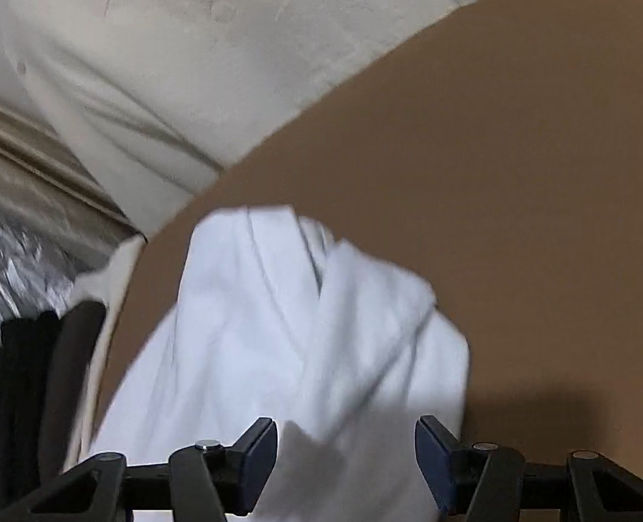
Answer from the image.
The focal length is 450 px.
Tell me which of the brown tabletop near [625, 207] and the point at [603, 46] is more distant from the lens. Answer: the point at [603, 46]
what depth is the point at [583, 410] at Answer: 15.2 cm
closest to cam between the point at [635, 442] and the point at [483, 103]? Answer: the point at [635, 442]
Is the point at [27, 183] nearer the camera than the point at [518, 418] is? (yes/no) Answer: no
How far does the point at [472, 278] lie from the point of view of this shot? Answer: 22.5 cm
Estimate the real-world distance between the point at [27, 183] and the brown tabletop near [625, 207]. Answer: 137.8 cm
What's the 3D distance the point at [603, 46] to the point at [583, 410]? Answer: 23.7 cm
